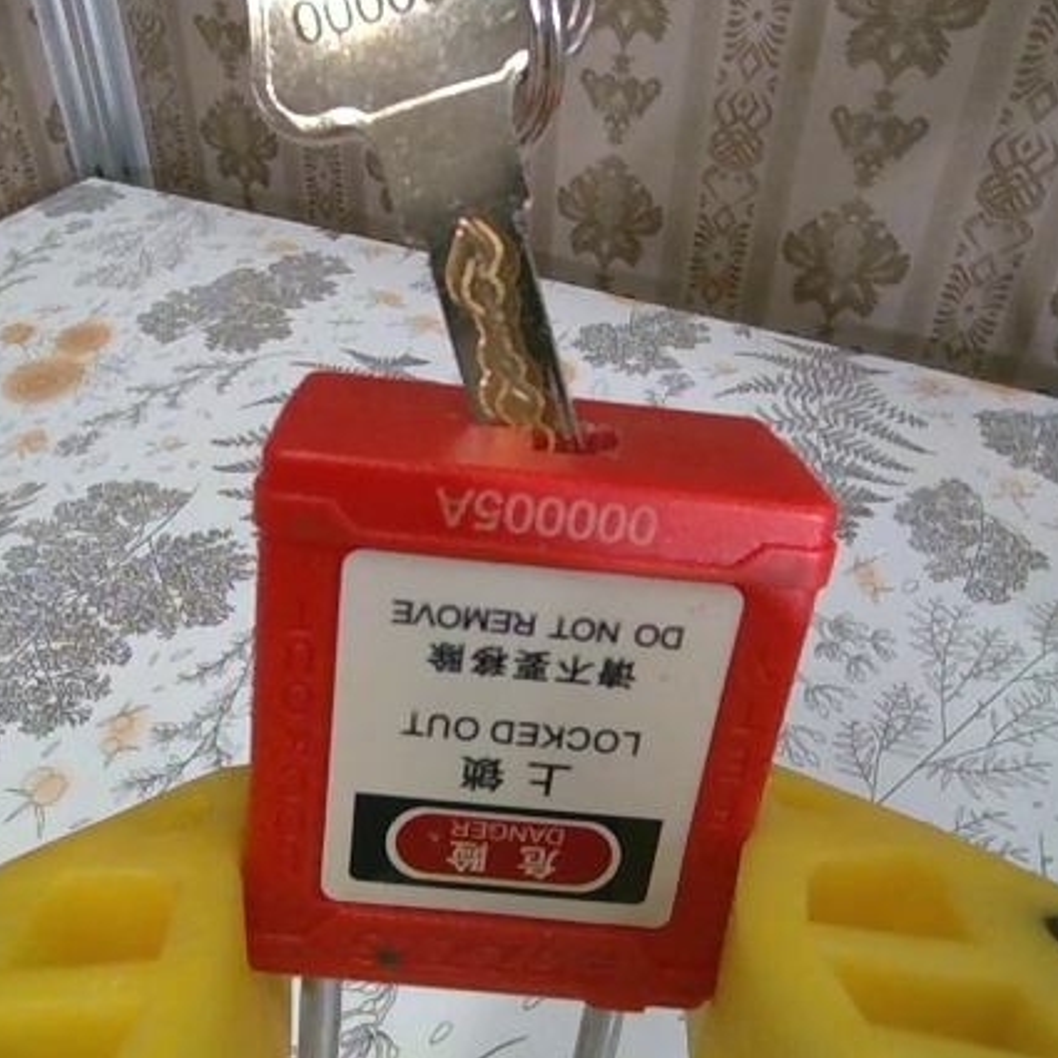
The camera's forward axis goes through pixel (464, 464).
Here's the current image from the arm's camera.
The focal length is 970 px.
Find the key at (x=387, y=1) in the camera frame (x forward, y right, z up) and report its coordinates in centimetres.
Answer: (6.7, -0.5, 3.2)
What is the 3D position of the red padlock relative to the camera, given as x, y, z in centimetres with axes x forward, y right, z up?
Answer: (6.6, 0.5, -1.3)
